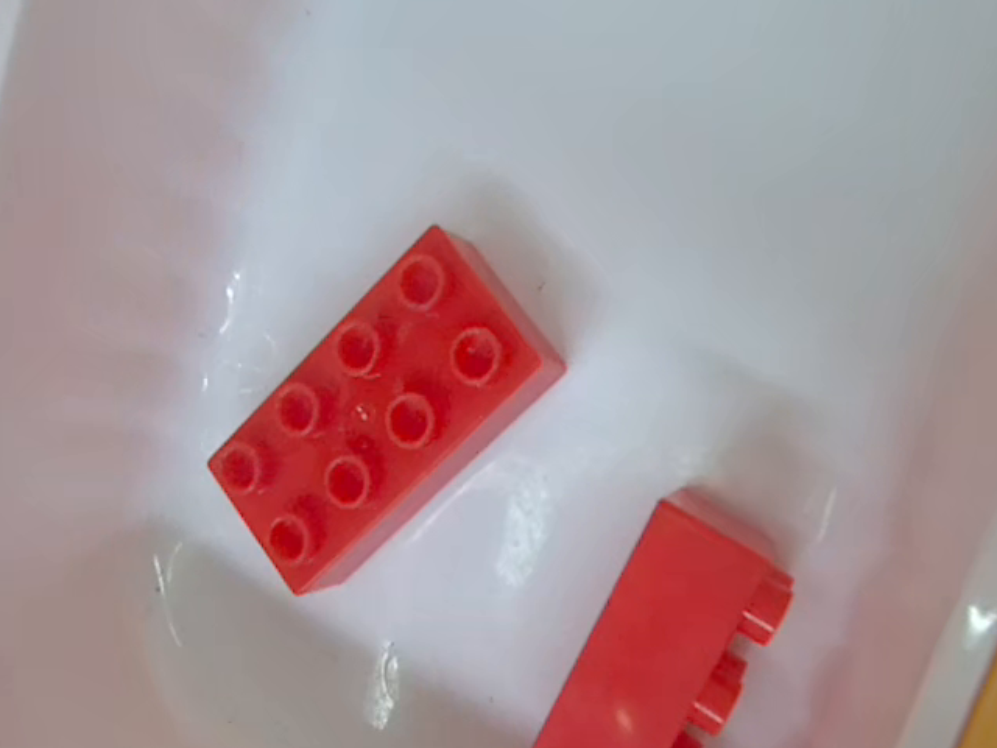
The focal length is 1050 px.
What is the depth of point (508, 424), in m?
0.20
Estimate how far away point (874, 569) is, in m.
0.17
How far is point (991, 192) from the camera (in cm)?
16.9
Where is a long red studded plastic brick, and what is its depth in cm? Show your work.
Pixel: (438, 362)
Opposite edges: (258, 538), (503, 292)
Size in the image = sqrt((503 - 258)^2 + (538 - 292)^2) = 347 px
Physical size: about 6.2 cm
Depth = focal length * physical size / size in the image = 1050 * 6.2 / 347 = 18.8 cm
